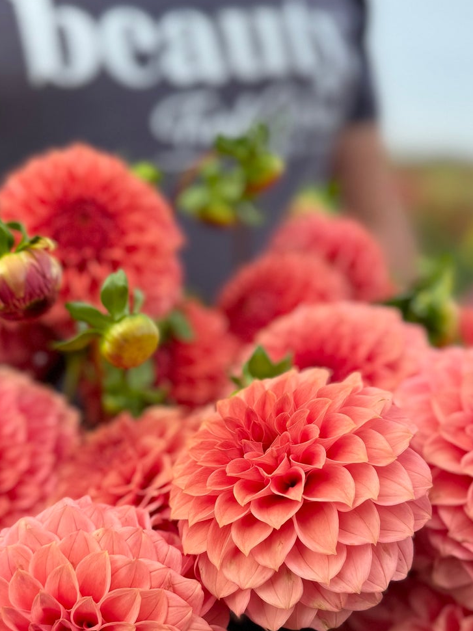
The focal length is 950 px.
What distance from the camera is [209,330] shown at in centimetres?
44

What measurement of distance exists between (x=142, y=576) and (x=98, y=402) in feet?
0.52

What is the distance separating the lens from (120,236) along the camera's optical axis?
392 millimetres

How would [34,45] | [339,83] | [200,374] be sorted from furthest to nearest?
[339,83], [34,45], [200,374]

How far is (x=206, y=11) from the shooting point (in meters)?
0.73

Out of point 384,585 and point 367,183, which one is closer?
point 384,585

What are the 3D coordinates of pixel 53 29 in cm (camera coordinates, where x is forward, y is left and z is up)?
(66, 12, 19)

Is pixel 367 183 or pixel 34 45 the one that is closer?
pixel 34 45

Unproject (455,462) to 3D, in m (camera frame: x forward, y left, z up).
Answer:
(0.33, -0.08, -0.05)

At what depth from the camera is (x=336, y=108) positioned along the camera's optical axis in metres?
0.86

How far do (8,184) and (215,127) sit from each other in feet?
1.19

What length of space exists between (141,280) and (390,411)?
0.13 m

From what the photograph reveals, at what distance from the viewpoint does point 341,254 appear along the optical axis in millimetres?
535

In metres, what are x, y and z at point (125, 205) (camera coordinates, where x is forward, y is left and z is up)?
(0.40, 0.05, 0.04)

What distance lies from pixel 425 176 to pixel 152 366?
2.40m

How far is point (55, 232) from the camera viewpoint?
1.27 feet

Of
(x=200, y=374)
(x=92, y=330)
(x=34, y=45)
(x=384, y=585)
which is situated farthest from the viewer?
(x=34, y=45)

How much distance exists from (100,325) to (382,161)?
69cm

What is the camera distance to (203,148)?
2.46 feet

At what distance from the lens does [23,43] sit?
644mm

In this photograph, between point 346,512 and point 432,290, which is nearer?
point 346,512

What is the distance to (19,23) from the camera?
643mm

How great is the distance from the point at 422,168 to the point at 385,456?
264 centimetres
